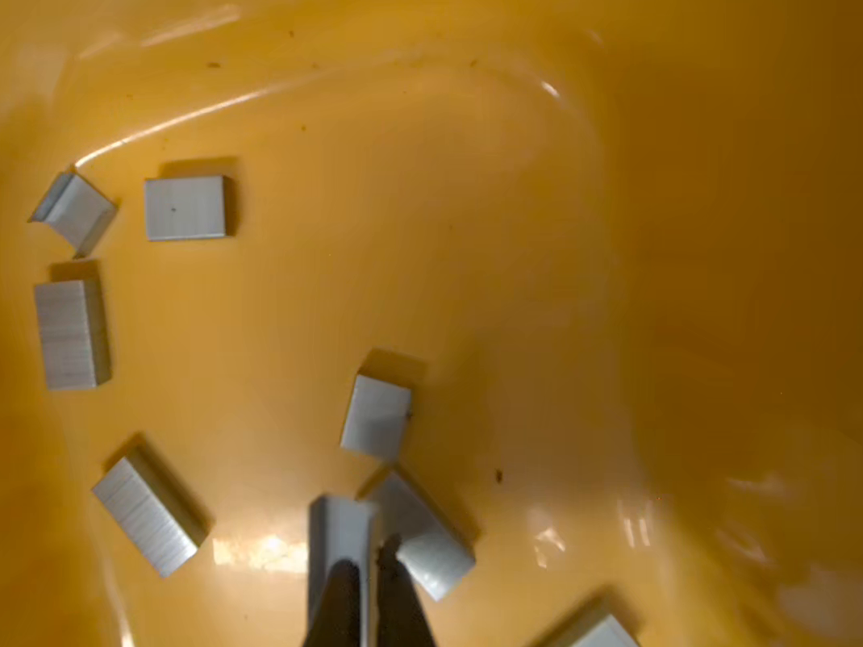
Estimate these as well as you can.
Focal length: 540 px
Query: After rotating the picture half a turn, is the staples on the left or right of the pinched strip?
Result: Right
Query: In image pixel coordinates, with x growing rightward, does the pinched strip have a larger x value than the staples?
Result: Yes
